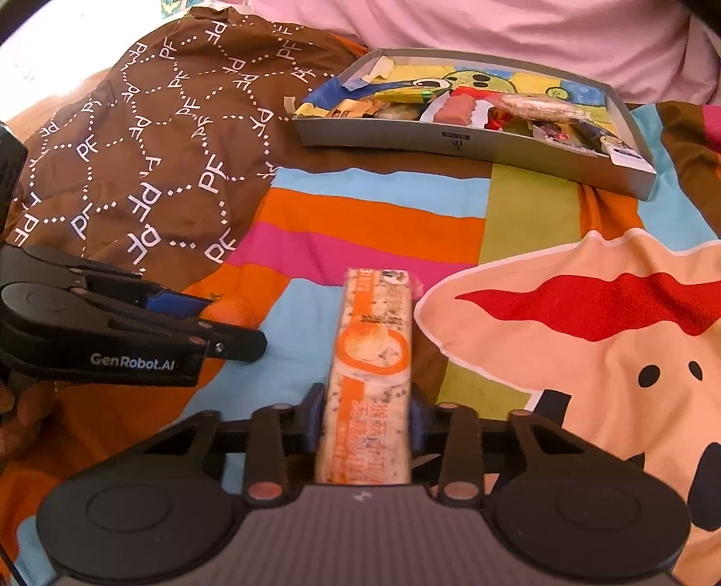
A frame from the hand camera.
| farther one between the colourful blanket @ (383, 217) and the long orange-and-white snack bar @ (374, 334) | The colourful blanket. |
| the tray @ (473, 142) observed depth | 0.240 meters. |
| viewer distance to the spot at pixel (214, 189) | 0.258 meters. |
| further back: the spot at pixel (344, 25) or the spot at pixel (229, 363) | The spot at pixel (344, 25). |
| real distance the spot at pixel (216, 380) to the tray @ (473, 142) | 0.257 meters. |
